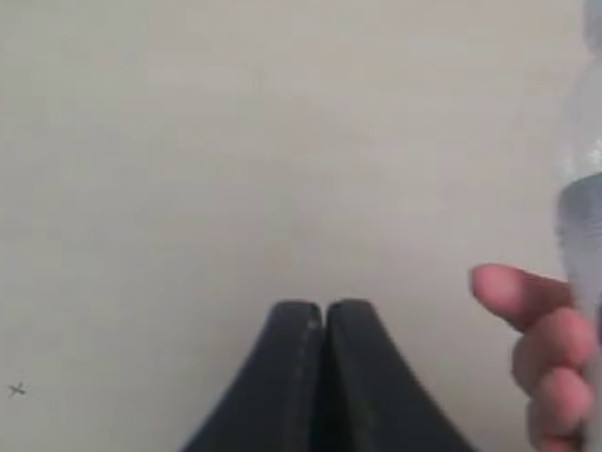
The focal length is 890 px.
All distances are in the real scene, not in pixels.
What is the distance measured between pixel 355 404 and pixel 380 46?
1.623 feet

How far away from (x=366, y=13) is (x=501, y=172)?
0.155 meters

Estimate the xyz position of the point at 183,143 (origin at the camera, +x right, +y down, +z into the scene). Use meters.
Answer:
(-0.072, -0.050, 0.544)

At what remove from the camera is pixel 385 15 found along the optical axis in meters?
0.580

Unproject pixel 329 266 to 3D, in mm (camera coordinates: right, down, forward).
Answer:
(16, 22, 484)

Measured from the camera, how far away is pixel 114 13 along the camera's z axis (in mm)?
615

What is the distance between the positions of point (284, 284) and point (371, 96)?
13.7 cm

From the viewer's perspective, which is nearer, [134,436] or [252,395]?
[252,395]

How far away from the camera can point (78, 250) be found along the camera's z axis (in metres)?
0.512

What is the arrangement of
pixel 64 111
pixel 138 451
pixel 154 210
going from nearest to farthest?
pixel 138 451 → pixel 154 210 → pixel 64 111

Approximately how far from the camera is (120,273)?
500mm

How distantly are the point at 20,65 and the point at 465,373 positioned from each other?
1.175ft

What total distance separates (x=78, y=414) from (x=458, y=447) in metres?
0.402

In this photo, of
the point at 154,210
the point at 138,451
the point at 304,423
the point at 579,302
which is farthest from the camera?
the point at 154,210

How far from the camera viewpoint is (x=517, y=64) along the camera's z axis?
1.783 ft

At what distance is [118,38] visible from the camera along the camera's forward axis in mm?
601

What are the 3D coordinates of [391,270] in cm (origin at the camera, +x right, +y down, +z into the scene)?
(4.8, 2.3, 47.8)

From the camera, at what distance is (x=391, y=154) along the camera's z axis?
51.8 centimetres

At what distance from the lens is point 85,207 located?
1.731ft

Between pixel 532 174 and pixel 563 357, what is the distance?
274 mm

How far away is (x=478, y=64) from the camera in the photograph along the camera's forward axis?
0.548 m

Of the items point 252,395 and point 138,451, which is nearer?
point 252,395

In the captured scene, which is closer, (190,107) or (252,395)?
(252,395)
